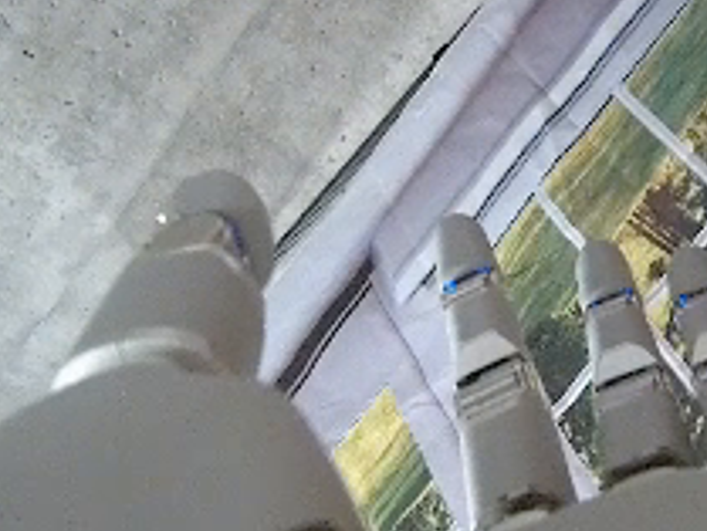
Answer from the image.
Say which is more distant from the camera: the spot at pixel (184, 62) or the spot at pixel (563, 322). spot at pixel (184, 62)
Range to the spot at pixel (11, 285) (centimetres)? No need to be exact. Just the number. 108
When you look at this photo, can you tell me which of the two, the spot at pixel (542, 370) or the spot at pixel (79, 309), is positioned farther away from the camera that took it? spot at pixel (79, 309)
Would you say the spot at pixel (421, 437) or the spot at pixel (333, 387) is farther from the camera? spot at pixel (333, 387)
